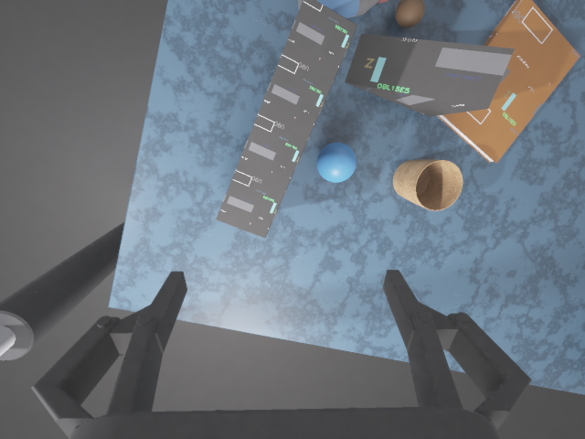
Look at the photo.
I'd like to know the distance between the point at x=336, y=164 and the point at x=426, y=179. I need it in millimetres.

188

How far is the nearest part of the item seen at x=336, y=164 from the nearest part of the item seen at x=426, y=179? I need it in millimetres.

80

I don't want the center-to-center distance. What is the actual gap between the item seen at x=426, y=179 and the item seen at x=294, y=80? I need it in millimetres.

178

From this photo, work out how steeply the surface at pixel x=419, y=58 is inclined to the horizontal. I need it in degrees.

40

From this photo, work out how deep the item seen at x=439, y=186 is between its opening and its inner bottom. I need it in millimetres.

78

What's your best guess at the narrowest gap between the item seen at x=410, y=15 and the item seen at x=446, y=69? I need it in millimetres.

24

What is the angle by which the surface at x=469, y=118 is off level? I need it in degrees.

0

